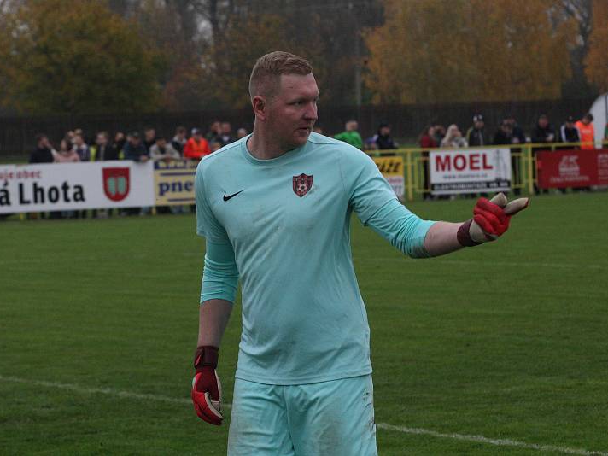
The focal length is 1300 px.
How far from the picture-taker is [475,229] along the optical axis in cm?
398

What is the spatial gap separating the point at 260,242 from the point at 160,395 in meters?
4.88

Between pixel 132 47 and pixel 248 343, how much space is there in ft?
179

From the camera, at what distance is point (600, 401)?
28.0 ft

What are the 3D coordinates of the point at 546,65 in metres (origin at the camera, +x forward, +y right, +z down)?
(64.10, 11.93, -8.02)

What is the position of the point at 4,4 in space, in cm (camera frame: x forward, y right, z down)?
(6880, -1589, -1185)

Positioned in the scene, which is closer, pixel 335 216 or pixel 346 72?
pixel 335 216

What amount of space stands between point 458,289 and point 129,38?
45.2 m

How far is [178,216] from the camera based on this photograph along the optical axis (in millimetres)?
29508

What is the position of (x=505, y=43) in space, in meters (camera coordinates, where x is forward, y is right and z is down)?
(64.46, 10.01, -9.16)

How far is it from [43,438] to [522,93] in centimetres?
5935

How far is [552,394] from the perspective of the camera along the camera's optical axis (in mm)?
8796

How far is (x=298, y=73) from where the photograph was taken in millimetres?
4527

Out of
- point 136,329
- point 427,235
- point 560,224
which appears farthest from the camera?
point 560,224

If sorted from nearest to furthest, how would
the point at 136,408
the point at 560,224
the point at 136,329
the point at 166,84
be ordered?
the point at 136,408
the point at 136,329
the point at 560,224
the point at 166,84

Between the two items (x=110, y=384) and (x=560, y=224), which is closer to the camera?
(x=110, y=384)

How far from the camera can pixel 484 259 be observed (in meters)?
17.9

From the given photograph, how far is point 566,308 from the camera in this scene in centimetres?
1280

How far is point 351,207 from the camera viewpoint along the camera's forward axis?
15.1 feet

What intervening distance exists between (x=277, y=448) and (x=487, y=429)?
3.49m

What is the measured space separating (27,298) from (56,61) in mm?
42607

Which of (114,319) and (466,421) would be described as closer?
(466,421)

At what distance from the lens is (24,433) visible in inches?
323
